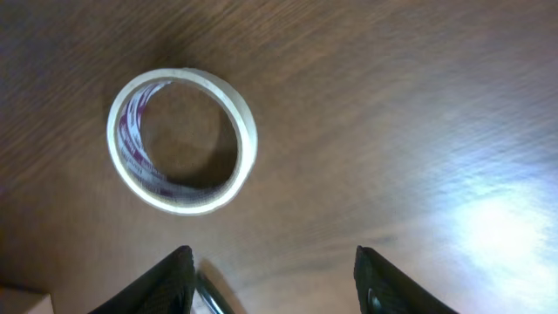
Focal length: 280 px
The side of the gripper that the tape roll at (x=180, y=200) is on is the left.
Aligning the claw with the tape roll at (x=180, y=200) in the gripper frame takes 64 millimeters left and 34 millimeters down.
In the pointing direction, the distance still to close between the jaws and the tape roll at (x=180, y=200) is 88 millimeters.
